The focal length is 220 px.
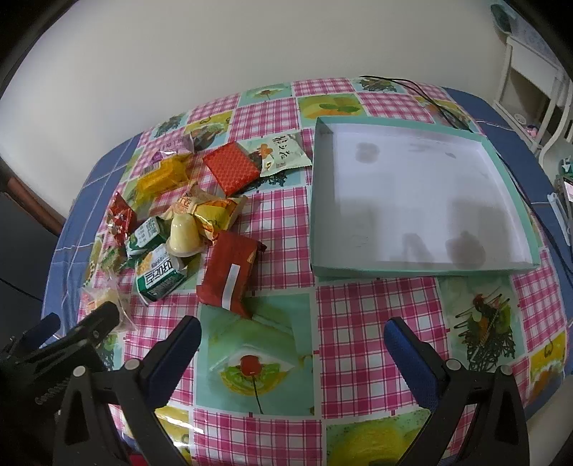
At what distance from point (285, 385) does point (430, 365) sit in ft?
0.45

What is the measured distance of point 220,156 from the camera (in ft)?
0.99

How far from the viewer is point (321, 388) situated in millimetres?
159

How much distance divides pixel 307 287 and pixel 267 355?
0.239 ft

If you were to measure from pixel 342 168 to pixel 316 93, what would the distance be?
0.751 ft

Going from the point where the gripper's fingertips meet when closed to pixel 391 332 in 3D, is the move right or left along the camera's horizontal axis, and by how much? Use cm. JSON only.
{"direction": "right", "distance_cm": 4.9}

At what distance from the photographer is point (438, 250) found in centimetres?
19.4

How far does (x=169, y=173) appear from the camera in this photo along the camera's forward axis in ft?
0.91

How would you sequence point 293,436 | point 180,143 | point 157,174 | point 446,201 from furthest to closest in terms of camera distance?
point 180,143
point 157,174
point 446,201
point 293,436

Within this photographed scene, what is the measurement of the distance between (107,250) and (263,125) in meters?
0.33

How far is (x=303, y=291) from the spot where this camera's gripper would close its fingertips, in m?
0.08

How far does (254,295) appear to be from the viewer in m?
0.21

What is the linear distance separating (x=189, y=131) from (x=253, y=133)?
0.547 ft

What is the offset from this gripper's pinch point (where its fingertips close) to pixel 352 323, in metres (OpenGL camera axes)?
(0.054, -0.027, -0.054)

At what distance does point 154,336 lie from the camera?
0.21 metres

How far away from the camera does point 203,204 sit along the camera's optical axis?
227 millimetres

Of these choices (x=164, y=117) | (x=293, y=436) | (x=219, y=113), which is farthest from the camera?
(x=164, y=117)

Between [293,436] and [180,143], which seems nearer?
[293,436]

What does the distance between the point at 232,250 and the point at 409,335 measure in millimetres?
165

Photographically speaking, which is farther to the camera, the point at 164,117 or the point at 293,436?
the point at 164,117

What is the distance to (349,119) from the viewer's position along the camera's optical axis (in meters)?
0.27

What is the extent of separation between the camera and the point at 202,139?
34.7 cm

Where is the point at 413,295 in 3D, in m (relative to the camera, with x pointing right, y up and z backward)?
(0.116, -0.041, -0.183)

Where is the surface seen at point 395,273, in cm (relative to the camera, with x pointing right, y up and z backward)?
(9.1, -1.8, -17.5)

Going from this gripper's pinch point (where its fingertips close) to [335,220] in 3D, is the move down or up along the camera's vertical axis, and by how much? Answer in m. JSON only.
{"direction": "up", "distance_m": 0.070}

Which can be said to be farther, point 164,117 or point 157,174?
point 164,117

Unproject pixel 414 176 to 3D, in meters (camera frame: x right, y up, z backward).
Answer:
(0.158, 0.096, -0.236)
